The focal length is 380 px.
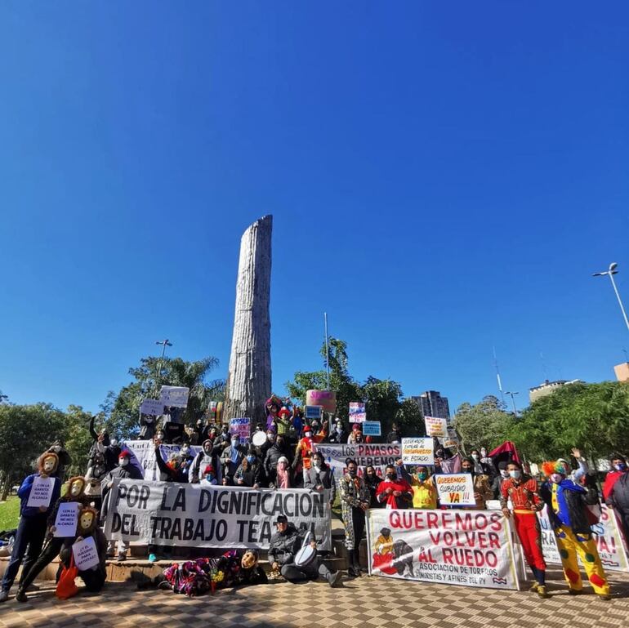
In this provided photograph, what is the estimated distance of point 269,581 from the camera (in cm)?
601

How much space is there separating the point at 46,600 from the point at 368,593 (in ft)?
14.2

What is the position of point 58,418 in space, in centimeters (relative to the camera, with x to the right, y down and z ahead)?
(-2744, 1120, 4100)

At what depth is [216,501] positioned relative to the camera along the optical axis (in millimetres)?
6914

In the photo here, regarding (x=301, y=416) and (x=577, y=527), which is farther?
(x=301, y=416)

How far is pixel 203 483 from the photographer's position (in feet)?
24.1

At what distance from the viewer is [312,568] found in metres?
6.14

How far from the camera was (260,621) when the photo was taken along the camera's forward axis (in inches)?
173

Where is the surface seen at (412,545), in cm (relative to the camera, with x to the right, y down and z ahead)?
(163, 384, 633)

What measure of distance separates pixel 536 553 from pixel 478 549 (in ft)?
2.60

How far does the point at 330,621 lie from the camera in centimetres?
441

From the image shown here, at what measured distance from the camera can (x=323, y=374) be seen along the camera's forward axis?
35.7m

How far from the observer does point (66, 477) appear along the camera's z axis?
105ft

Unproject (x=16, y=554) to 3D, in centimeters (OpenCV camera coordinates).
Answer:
(-410, 331, 527)

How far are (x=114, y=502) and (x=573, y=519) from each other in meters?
7.34

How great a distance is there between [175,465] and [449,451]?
7.88 m

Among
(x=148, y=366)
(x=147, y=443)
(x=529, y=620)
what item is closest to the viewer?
(x=529, y=620)

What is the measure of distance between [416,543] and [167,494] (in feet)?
14.4

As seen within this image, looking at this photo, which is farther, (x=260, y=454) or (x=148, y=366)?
(x=148, y=366)

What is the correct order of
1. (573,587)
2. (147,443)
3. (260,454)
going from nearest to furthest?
(573,587), (260,454), (147,443)

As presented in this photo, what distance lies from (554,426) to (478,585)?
27264 millimetres

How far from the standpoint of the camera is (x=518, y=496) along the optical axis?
19.4ft

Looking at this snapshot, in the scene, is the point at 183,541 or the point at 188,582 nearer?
the point at 188,582
